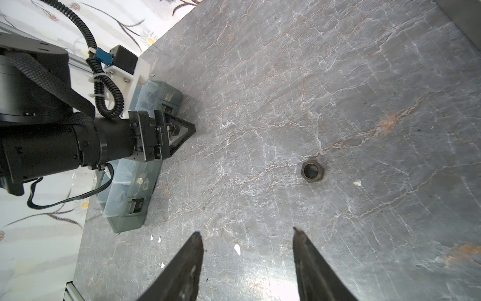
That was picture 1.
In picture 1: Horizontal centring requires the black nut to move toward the left.
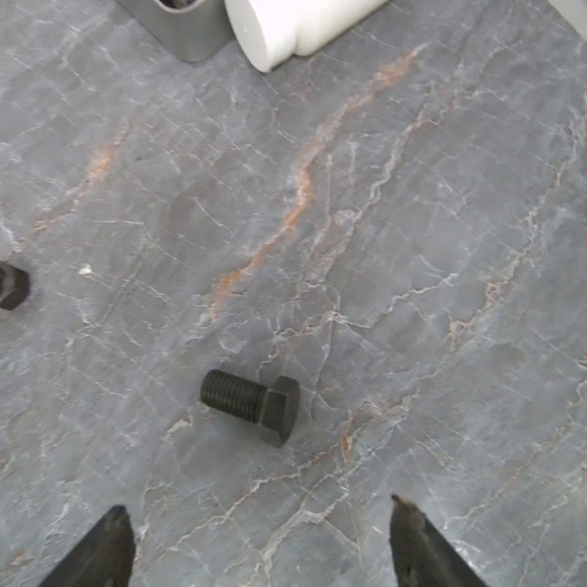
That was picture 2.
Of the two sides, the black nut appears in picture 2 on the left.
